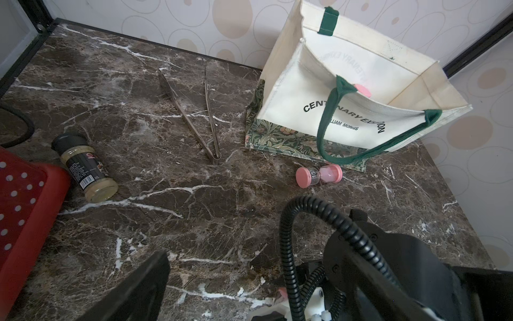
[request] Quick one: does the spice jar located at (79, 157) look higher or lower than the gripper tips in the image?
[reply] higher
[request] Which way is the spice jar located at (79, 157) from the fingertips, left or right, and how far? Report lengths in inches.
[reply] left 10.1
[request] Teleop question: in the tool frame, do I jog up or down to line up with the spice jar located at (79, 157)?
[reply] down
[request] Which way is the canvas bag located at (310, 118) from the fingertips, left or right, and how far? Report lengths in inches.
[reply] right 4.2
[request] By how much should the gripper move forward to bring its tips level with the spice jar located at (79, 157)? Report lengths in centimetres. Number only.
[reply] 17.5
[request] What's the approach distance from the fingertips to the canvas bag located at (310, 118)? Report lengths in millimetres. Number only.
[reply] 275
